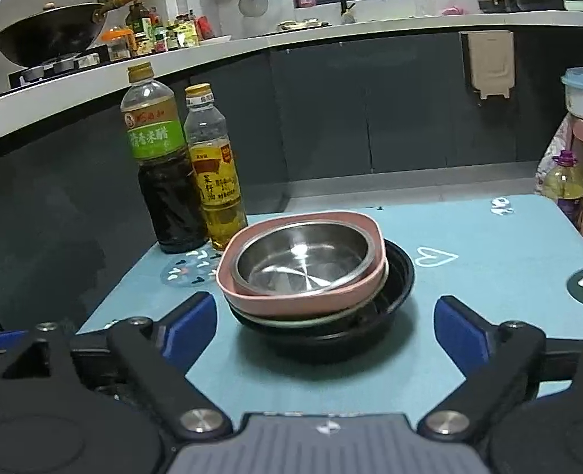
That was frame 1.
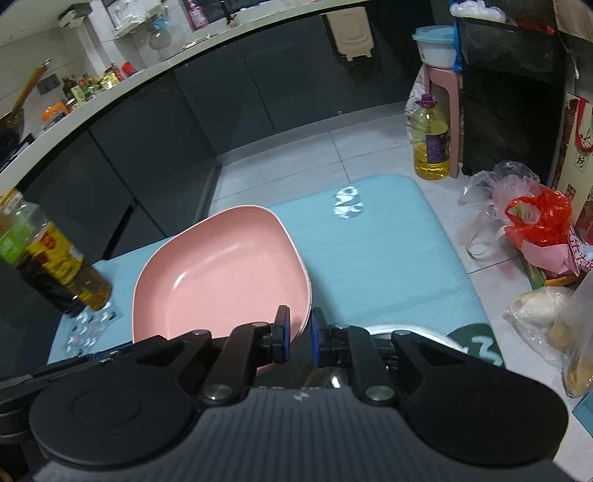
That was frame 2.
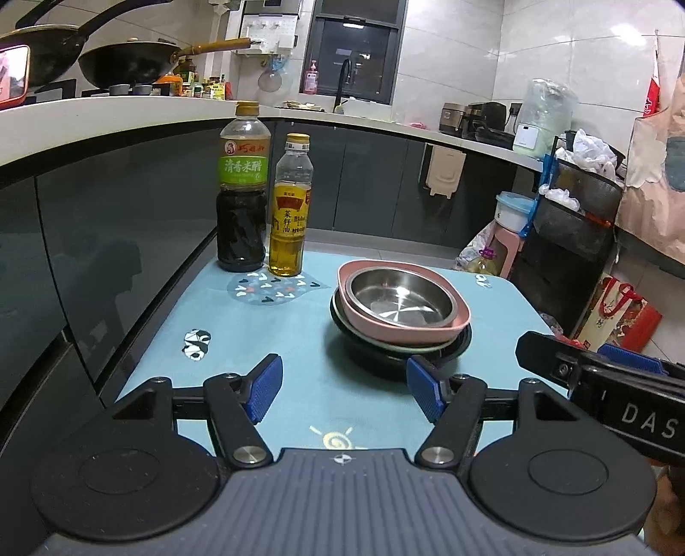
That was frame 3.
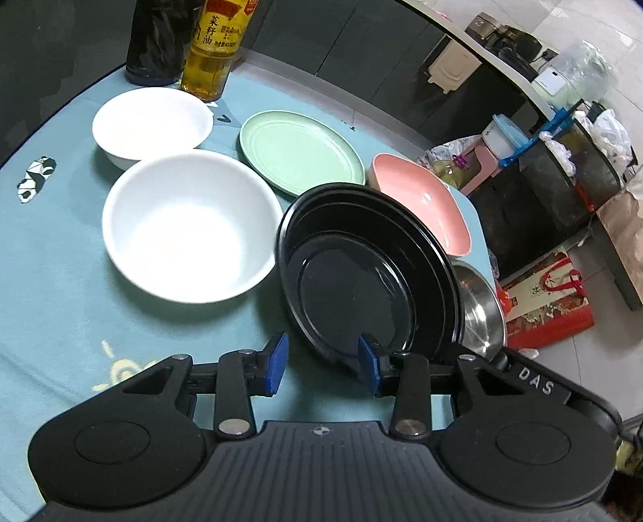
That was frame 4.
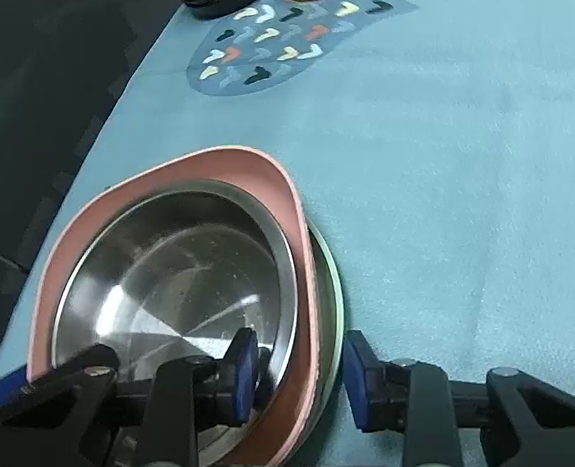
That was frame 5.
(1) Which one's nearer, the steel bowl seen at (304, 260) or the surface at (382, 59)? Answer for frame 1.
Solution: Pretty sure it's the steel bowl seen at (304, 260).
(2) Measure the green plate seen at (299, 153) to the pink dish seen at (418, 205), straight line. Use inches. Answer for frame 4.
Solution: Around 6.4 in.
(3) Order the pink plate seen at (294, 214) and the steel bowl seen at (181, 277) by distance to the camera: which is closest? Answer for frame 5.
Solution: Should be the pink plate.
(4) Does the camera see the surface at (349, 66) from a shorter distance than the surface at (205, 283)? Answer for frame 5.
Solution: no
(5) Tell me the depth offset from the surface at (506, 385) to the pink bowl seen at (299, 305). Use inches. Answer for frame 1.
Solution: The gap is 9.4 in.
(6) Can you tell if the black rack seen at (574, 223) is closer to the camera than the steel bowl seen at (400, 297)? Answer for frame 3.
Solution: no
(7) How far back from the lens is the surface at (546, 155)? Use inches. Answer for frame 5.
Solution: 6.7 in, roughly.
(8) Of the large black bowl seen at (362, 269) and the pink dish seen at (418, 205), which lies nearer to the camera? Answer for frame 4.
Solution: The nearer one is the large black bowl.
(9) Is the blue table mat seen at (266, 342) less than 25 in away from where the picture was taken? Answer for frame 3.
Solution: yes
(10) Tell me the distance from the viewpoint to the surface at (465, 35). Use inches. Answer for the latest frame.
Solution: Maybe 8.5 in.
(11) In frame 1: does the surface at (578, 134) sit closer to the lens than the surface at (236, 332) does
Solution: no
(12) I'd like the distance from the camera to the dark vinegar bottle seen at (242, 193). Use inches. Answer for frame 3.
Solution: I'd estimate 16.9 in.
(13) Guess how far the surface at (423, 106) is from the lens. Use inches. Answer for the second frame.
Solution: Close to 33.7 in.
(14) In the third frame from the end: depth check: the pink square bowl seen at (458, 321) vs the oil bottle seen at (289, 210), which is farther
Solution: The farther one is the oil bottle.
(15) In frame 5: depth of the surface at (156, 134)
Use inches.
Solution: Around 10.8 in.
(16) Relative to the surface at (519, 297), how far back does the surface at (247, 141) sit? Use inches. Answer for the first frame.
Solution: 40.7 in, approximately.
